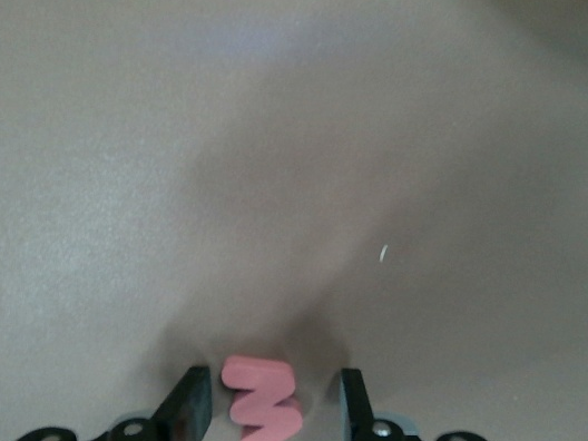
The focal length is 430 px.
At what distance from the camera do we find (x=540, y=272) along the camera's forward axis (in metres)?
0.154

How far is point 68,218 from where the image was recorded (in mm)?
145

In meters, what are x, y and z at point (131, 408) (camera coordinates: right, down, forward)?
(-0.058, 0.067, 0.152)

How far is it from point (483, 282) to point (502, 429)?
5.9 cm

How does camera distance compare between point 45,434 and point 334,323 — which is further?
point 334,323

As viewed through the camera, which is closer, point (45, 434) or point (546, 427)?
point (45, 434)

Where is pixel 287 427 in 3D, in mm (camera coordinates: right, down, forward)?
(-2, 74, 151)

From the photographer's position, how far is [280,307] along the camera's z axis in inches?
5.96

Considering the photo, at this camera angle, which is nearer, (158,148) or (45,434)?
(45,434)

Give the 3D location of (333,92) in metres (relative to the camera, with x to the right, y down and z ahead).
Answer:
(0.013, -0.043, 0.145)

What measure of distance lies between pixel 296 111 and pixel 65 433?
4.53 inches

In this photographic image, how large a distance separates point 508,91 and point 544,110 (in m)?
0.015

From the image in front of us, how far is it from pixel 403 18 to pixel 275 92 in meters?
0.049

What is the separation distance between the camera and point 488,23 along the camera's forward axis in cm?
14.5

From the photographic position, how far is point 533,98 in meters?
0.148

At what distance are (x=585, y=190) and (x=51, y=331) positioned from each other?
0.641 feet

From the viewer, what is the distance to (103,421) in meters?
0.153

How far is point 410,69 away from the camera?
0.477ft

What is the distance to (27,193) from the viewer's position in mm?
144

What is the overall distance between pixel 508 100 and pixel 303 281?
0.095 metres

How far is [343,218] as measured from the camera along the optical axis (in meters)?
0.149
